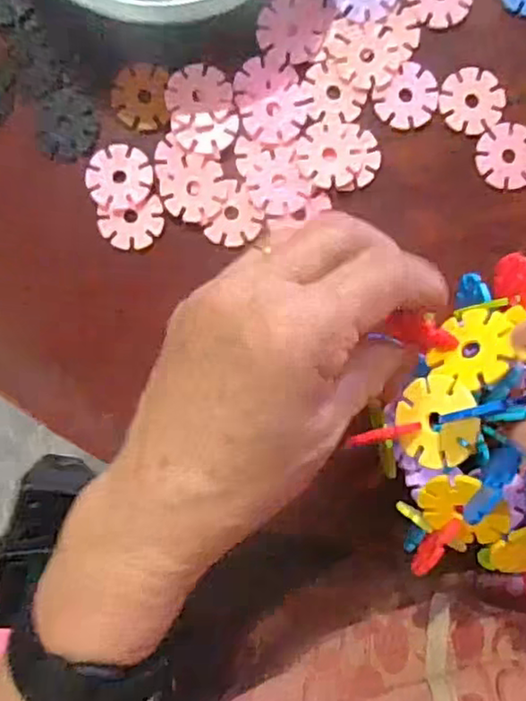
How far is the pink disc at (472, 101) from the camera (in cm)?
31.5
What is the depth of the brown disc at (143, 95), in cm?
31.1
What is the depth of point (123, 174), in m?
0.307
